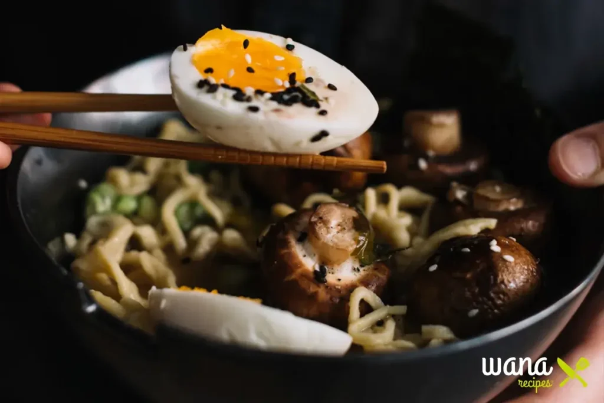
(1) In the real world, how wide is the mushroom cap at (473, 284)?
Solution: Close to 1.5 in.
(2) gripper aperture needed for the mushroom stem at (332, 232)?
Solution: That'd be about 0.7 in.
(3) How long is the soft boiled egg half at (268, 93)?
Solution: It measures roughly 2.3 in.
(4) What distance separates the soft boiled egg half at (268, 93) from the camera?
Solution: 9.4 in.
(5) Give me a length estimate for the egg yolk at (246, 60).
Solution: Roughly 1.2 in at its longest.
